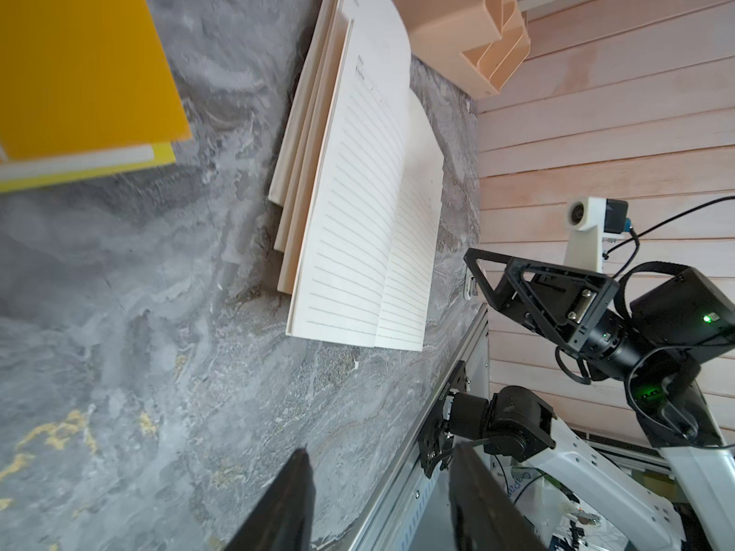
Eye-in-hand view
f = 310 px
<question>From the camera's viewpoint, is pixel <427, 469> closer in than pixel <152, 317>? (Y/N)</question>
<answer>N</answer>
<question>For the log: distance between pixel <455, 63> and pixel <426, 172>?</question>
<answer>Around 12.7cm</answer>
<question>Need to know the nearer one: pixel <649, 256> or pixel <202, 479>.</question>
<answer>Pixel <202, 479></answer>
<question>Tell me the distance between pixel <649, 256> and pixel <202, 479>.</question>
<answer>Around 72.4cm</answer>
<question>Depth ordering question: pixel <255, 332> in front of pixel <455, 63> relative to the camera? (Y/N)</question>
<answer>Y</answer>
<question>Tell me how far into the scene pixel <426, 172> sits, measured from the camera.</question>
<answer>Around 39.9cm</answer>
